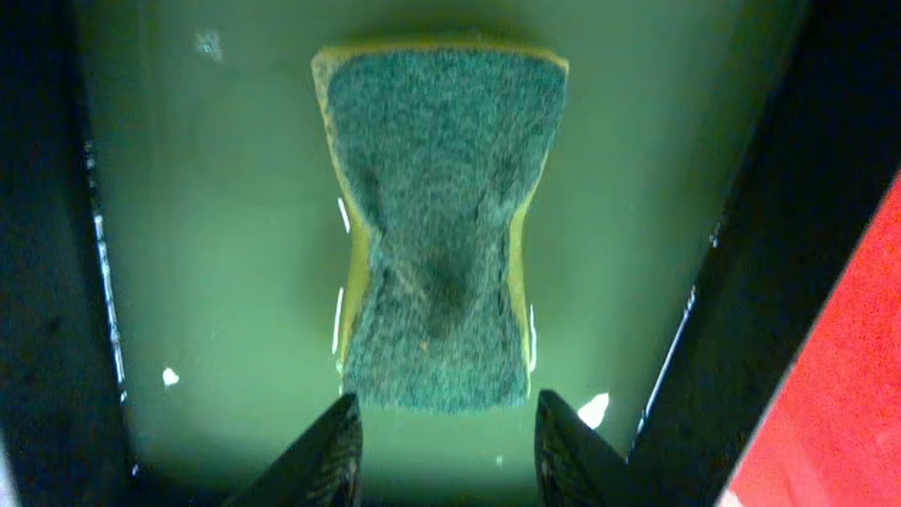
lateral/vertical alignment correction for the sponge
Use cm. Reply in plain English.
Answer:
The alignment correction needed for the sponge in the end effector's frame is 0.1 cm to the left and 5.7 cm up.
How far does the hand have to reach forward to get level with the sponge? Use cm. Reply in plain English.
Answer:
Measured along the approach axis, the fingertips are short of the sponge by 2.6 cm.
